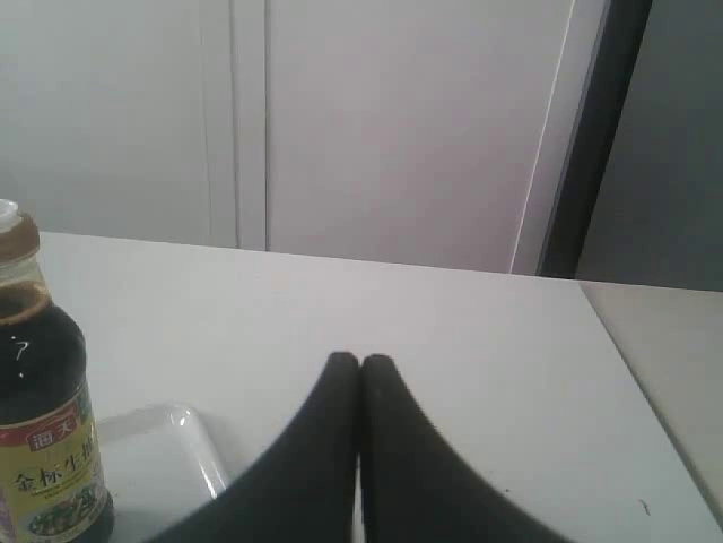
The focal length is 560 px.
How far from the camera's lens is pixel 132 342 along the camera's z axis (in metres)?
0.561

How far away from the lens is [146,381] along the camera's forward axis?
51.2cm

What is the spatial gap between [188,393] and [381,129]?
58.2cm

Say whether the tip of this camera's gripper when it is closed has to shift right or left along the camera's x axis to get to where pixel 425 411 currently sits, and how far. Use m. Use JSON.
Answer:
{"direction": "right", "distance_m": 0.059}

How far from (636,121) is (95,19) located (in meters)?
0.883

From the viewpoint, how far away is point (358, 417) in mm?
93

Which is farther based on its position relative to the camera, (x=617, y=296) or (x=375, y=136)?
(x=375, y=136)

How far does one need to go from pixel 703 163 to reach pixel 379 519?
95.5cm

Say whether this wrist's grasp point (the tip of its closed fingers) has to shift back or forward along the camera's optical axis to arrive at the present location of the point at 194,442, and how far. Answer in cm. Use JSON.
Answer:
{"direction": "forward", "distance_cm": 32.7}

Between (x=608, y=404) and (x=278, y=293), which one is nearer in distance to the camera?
(x=608, y=404)

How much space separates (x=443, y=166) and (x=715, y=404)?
0.555m

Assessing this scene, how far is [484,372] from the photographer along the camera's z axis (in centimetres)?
55.5

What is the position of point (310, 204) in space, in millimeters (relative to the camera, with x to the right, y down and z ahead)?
(-91, -81, 1012)

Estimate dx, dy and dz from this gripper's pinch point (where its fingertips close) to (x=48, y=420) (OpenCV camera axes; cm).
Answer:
(-16.2, 5.7, 17.2)

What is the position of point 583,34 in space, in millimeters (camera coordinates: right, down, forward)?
(346, -331, 870)

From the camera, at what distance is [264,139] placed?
0.958 m

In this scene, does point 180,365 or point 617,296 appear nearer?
point 180,365

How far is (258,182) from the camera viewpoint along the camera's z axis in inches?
39.16

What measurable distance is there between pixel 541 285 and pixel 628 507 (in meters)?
0.330

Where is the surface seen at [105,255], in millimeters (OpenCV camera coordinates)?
(-324, 8, 714)

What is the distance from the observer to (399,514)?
64mm

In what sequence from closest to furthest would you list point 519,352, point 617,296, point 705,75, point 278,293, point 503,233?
point 519,352 → point 278,293 → point 617,296 → point 705,75 → point 503,233

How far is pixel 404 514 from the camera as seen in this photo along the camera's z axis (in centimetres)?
6.4

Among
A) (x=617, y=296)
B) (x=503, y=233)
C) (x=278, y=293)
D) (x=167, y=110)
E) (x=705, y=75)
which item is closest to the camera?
(x=278, y=293)

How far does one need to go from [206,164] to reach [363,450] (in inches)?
37.25

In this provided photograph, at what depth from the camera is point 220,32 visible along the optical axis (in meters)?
0.884

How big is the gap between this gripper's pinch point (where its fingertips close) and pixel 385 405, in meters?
0.029
